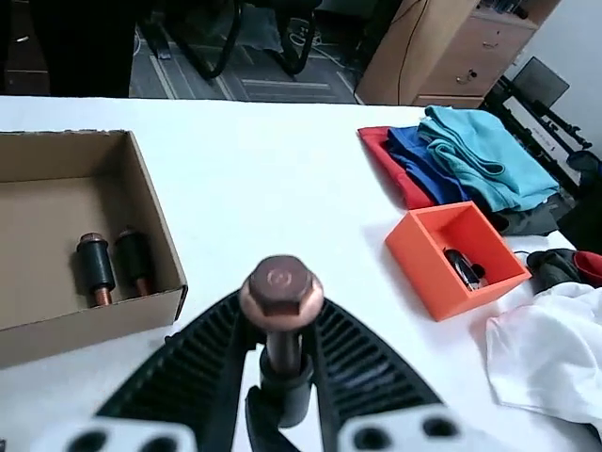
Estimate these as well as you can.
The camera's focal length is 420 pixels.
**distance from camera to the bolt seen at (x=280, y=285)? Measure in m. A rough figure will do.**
0.11 meters

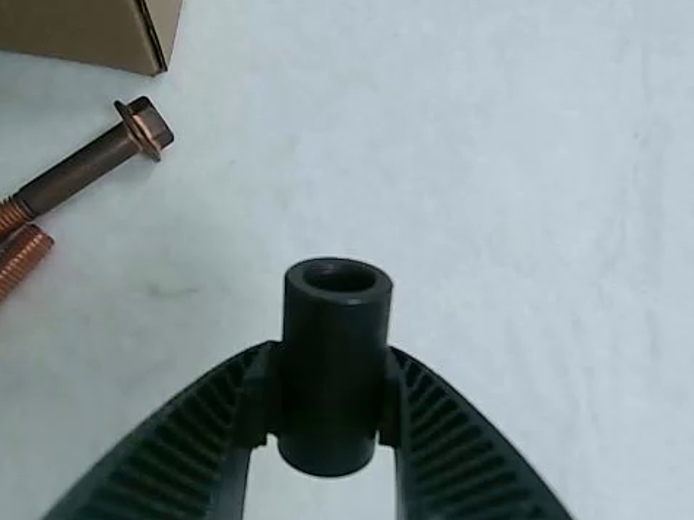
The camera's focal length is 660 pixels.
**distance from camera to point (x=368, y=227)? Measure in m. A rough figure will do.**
0.20 meters

